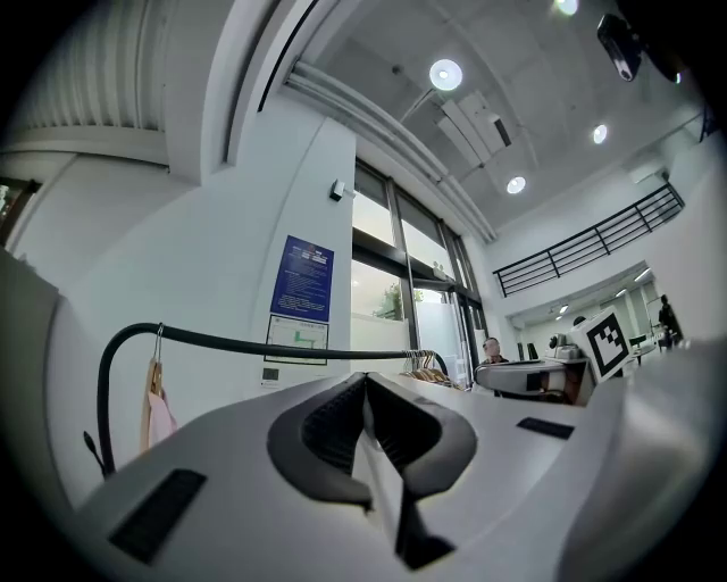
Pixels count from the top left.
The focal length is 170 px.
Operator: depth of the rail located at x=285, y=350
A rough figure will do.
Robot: Maybe 1 ft.
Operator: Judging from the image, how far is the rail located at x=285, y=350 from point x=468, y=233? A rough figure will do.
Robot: Roughly 18 ft.
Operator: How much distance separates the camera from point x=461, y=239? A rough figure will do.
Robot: It's about 15 ft away.
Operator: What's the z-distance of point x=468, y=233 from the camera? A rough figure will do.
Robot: The camera is 14 ft from point x=468, y=233.
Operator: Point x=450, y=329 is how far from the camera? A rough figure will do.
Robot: It's 8 ft away.
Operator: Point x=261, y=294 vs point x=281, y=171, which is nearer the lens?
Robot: Should be point x=261, y=294.
